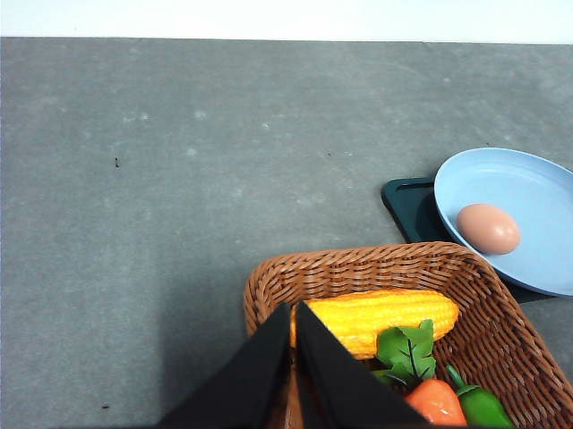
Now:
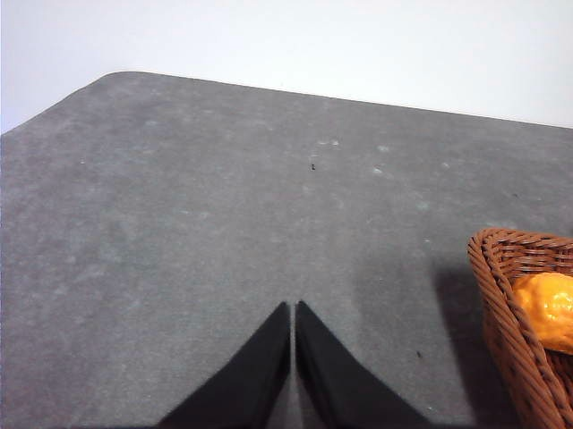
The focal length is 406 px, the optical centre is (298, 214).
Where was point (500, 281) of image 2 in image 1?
hidden
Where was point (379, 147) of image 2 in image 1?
[195, 113]
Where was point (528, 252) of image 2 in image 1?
[307, 273]
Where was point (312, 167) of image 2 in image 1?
[116, 163]
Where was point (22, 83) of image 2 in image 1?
out of view
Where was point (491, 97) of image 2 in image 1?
[315, 19]
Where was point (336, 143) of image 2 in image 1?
[145, 117]
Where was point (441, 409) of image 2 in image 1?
out of view
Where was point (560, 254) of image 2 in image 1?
[334, 268]
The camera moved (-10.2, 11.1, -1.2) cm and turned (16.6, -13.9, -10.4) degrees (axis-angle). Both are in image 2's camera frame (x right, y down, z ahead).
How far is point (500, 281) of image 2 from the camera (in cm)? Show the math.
Same point in image 1: hidden, so can't triangulate
Depth ~ 23.8 cm
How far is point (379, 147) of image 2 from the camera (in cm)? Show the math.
Same point in image 1: (195, 113)
Lens distortion: small
With the camera's turn undone = (195, 113) rotated by (-16.6, 13.9, 10.4) degrees = (306, 226)
Parallax in y = 226 - 147 = 79 px
Pixels from centre = 226 - 214 = 12 px
Depth = (focal length * move down - pixels from centre * move ahead) / parallax = (406 * 11.1 - 12 * (-1.2)) / 79 = (4506.6 - (-14.4)) / 79 = 4521 / 79 = 57.2 cm
